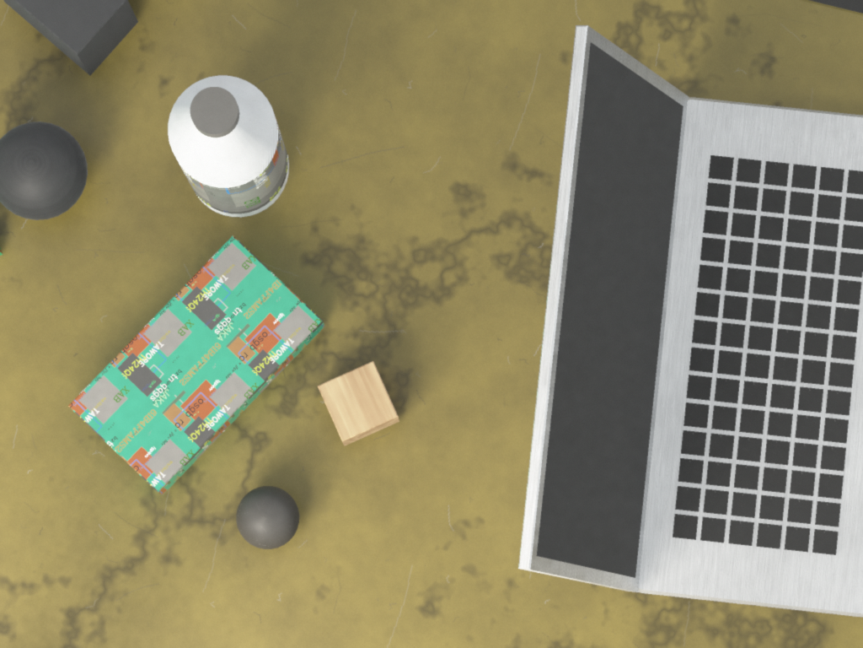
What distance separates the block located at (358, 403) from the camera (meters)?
2.1 metres
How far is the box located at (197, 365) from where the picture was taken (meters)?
2.1 metres
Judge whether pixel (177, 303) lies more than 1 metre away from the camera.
yes
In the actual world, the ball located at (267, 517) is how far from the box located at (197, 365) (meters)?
0.1 metres
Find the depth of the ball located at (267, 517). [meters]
2.1 metres
